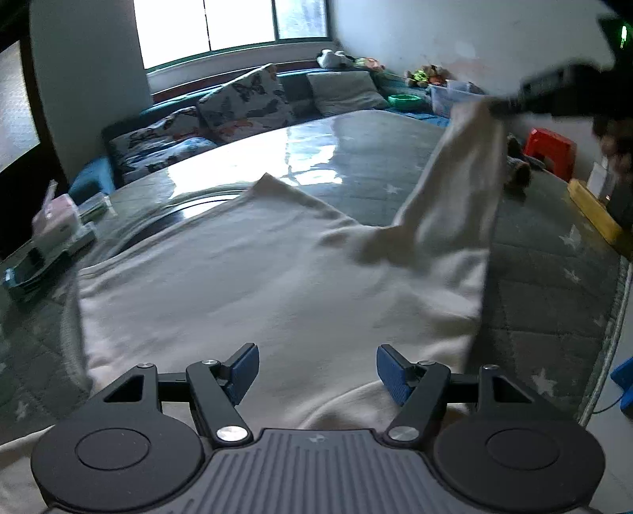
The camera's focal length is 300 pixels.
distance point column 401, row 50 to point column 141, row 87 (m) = 2.189
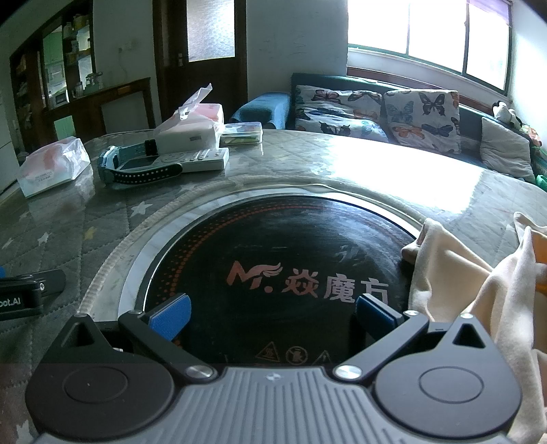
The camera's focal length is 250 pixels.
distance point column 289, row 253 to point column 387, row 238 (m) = 0.089
